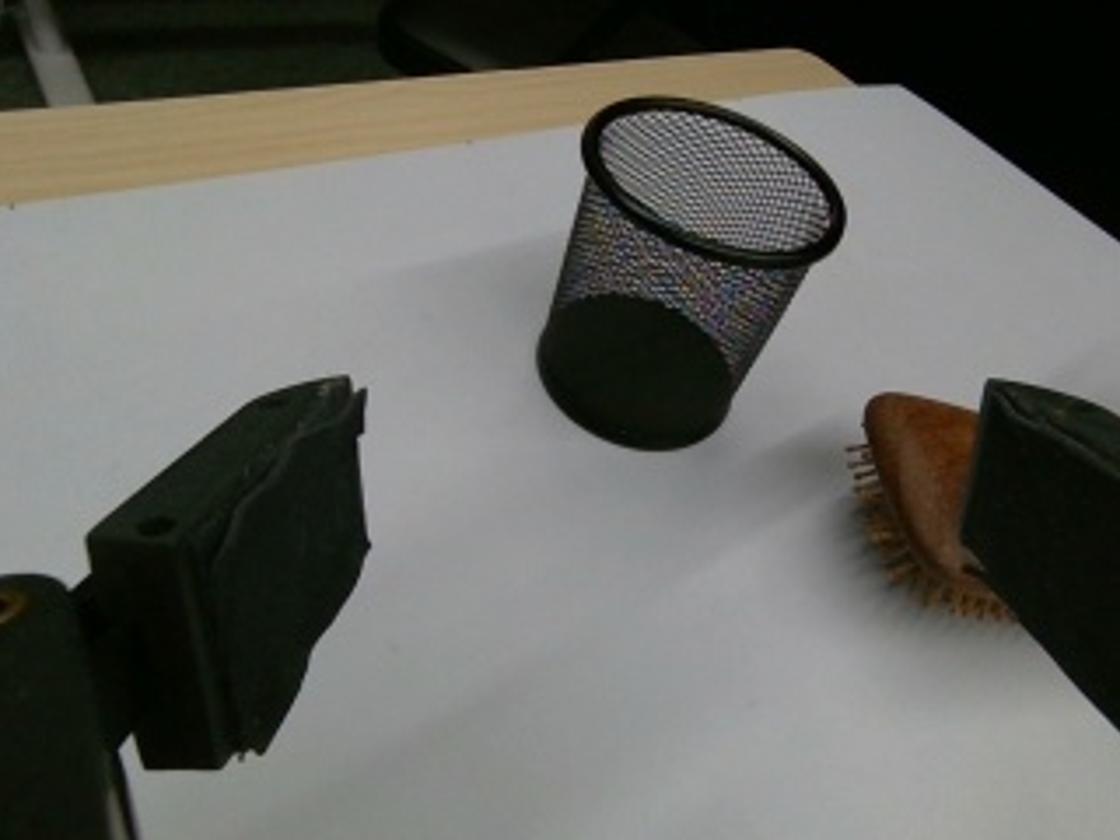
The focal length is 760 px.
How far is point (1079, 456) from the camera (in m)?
0.081
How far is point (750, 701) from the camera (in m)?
0.241
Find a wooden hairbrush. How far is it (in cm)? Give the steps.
Location: (911, 456)
Opposite edges: (904, 393), (944, 603)
Size in pixels = √((944 − 904)² + (603 − 393)²) = 214 px
Physical size ≈ 7.9 cm
Distance from the camera = focal length × physical size / size in pixels = 760 × 7.9 / 214 = 28.1 cm
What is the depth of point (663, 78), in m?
0.546
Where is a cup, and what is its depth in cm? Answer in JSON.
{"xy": [701, 292], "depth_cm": 23.5}
